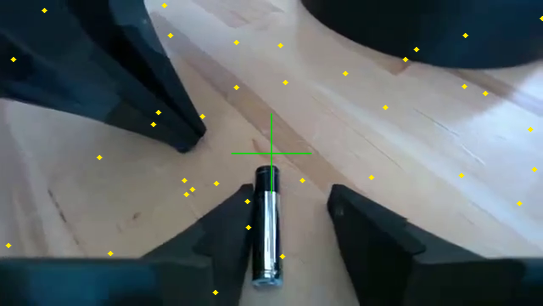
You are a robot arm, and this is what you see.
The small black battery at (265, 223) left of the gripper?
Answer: Yes
